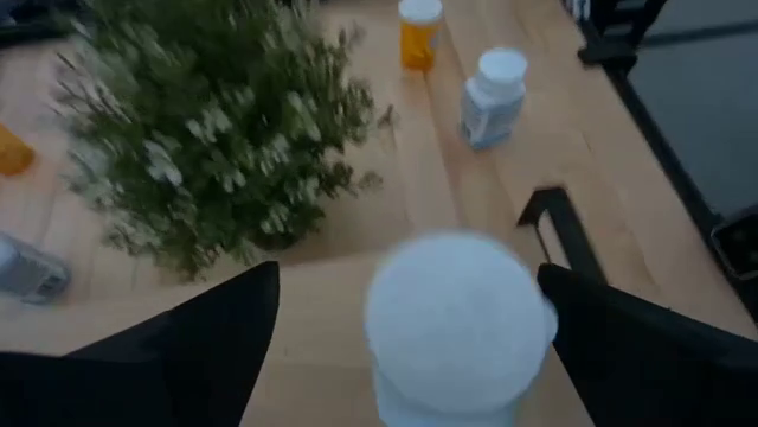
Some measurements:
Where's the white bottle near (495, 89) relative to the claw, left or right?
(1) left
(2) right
2

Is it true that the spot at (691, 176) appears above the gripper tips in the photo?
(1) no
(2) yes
2

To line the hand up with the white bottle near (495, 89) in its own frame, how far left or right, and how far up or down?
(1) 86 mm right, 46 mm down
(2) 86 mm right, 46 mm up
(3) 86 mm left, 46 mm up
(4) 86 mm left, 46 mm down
2

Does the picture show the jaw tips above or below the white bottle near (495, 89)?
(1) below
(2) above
1

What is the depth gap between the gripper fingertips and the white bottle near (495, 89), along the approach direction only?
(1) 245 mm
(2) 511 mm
1

